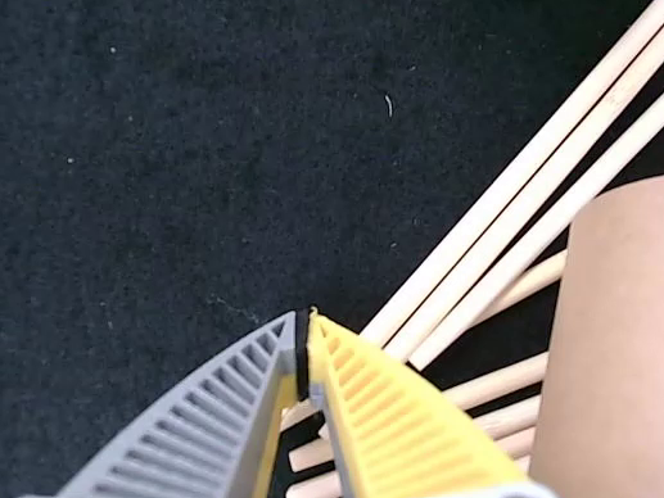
Q1. checking depth order, pixel x=515, y=203 or pixel x=560, y=329 nearer the camera? Use a full sentence.
A1. Between pixel x=515, y=203 and pixel x=560, y=329, the one more in the foreground is pixel x=560, y=329.

Q2. Measure how far pixel x=605, y=186 and pixel x=649, y=465 are from each other. Use a full sentence.
A2. Pixel x=605, y=186 and pixel x=649, y=465 sit about 3 in from each other.

Q3. Between pixel x=316, y=149 and pixel x=560, y=329, what's the distance? Tell me briefly.
A3. Straight-line distance, pixel x=316, y=149 to pixel x=560, y=329: 3 in.

Q4. Need depth of pixel x=605, y=186 from the camera. Use a full sentence.
A4. From the look of it, pixel x=605, y=186 is 6 in from the camera.

Q5. Pixel x=525, y=102 and pixel x=649, y=465: which one is nearer to the camera? Use a full sentence.
A5. From the camera's viewpoint, the closer of pixel x=525, y=102 and pixel x=649, y=465 is pixel x=649, y=465.

Q6. what's the real distance pixel x=515, y=203 to pixel x=525, y=102
Use a full sentence.
A6. Measured in 3D, the distance from pixel x=515, y=203 to pixel x=525, y=102 is 1 in.

Q7. Can you tell if pixel x=316, y=149 is more than 3 in away from the camera?
A7. Yes.

